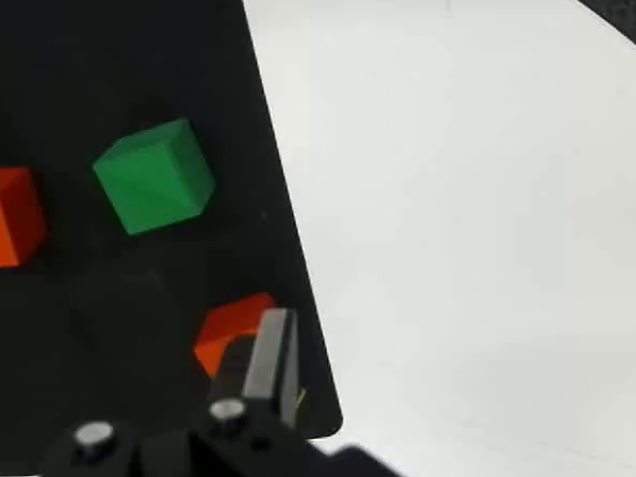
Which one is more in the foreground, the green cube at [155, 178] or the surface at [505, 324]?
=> The green cube at [155, 178].
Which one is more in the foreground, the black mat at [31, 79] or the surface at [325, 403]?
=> The black mat at [31, 79].
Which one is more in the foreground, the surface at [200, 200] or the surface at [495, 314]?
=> The surface at [200, 200].
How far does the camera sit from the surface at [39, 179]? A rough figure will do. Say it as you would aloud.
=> Fifty-two centimetres.
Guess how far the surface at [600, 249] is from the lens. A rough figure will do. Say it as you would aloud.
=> Fifty-two centimetres.
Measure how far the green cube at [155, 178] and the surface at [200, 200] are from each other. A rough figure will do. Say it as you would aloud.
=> Three centimetres.
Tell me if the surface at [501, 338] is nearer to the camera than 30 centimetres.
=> Nope.
